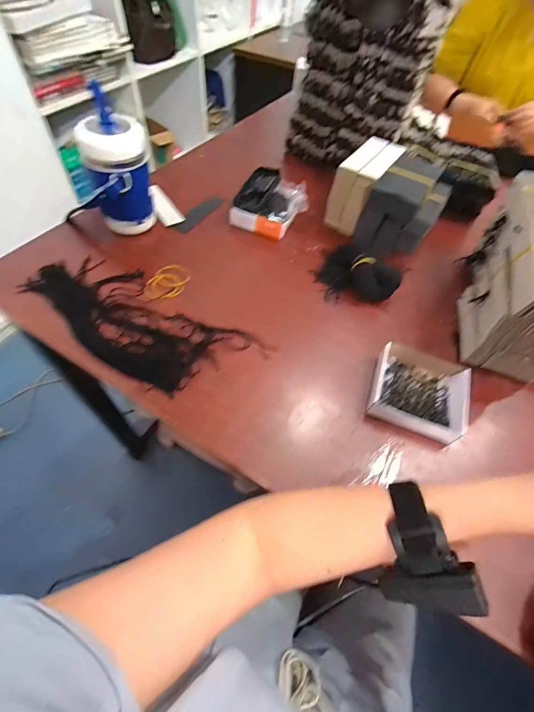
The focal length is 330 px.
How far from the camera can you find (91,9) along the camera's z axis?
1128 mm

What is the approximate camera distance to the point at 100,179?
464 mm

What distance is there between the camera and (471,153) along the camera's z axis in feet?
2.244

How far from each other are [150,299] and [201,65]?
1.877m

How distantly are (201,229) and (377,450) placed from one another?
1.525 feet

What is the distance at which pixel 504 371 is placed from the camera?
442 mm

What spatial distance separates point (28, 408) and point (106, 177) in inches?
38.71

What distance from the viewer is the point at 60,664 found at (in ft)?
0.405

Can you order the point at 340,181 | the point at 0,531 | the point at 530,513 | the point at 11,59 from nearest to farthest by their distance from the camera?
1. the point at 530,513
2. the point at 340,181
3. the point at 0,531
4. the point at 11,59

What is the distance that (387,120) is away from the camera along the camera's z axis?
0.622 meters

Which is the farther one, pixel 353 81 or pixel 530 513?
pixel 353 81

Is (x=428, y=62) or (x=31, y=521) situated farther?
(x=31, y=521)

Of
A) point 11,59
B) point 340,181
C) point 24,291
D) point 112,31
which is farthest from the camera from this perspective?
point 112,31

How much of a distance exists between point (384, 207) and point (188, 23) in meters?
1.784

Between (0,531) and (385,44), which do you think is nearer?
(385,44)

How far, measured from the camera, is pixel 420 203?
53.4 centimetres

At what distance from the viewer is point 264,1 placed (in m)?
1.928

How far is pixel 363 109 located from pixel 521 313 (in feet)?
1.599

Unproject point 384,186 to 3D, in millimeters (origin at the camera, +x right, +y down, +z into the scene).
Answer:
(184, -266, 533)

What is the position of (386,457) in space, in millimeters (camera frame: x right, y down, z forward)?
(134, 115, 367)

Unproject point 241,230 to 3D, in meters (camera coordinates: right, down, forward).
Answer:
(-0.048, -0.226, 0.603)

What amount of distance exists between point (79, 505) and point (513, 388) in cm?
114.5

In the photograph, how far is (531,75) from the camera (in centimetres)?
107.2
